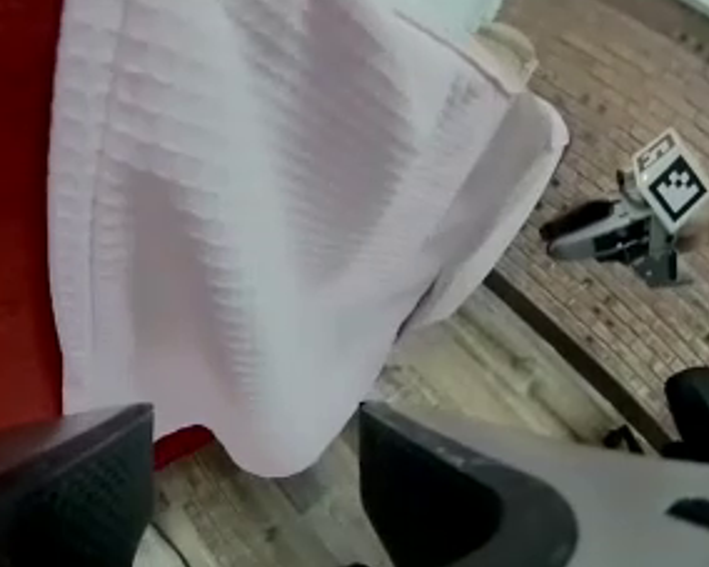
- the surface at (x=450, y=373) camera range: 1294 mm
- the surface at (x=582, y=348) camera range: 1647 mm
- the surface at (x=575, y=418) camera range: 1424 mm
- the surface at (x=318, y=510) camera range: 752 mm
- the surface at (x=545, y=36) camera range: 1337 mm
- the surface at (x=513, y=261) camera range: 1728 mm
